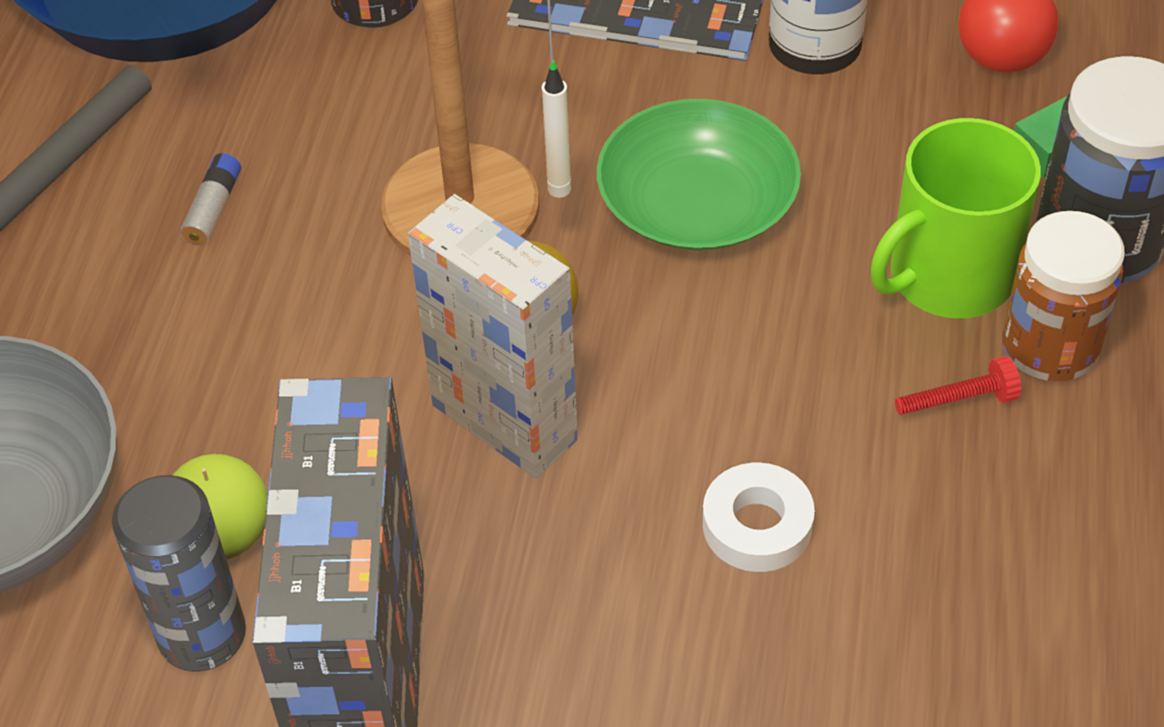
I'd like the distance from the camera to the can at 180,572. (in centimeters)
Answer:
109 cm
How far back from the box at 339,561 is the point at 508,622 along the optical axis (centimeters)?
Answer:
20 cm
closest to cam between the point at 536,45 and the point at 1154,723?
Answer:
the point at 1154,723
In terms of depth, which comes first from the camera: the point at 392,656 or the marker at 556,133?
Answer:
the point at 392,656
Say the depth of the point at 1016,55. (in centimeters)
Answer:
143 cm
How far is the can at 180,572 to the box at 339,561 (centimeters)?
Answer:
14 cm
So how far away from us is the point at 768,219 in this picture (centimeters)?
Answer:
136 cm
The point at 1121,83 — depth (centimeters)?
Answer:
127 cm
